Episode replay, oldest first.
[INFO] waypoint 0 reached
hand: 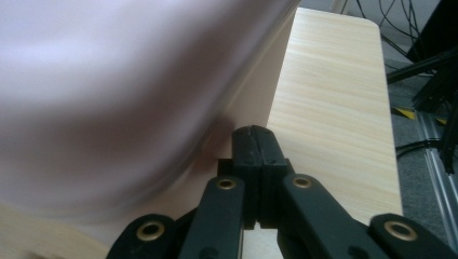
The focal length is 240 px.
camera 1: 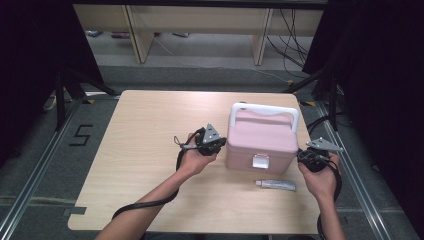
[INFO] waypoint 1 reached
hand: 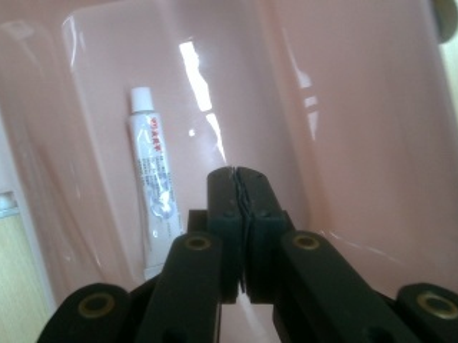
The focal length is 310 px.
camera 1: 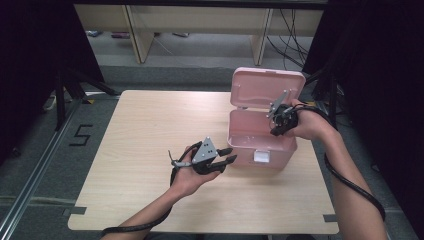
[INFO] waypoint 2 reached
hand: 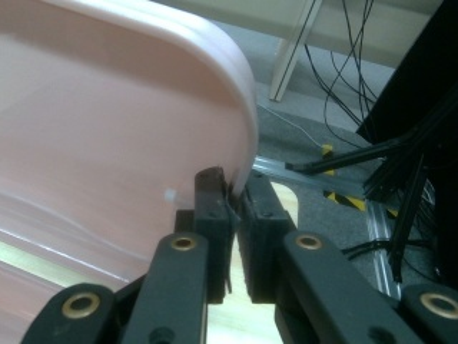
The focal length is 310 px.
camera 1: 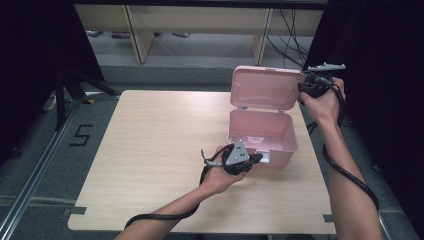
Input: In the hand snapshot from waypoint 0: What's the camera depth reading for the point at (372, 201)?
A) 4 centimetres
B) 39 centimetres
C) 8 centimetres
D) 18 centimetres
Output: D
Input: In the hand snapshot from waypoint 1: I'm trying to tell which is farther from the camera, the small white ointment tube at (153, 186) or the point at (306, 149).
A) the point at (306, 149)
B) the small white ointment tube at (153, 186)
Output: A
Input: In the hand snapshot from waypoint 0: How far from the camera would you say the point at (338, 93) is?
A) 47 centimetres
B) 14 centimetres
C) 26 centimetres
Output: C
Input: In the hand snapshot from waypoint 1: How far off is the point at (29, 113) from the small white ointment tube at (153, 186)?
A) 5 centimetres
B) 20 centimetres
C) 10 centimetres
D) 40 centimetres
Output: C
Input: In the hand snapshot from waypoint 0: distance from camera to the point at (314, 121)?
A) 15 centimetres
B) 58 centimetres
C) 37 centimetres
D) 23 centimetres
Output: D
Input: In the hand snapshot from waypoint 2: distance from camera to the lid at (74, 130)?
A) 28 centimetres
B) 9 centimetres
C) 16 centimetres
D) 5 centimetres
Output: C
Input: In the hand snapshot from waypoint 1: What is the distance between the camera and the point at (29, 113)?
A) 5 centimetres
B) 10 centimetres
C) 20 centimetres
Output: C
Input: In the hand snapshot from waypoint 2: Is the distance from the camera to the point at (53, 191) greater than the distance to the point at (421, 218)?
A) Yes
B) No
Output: B
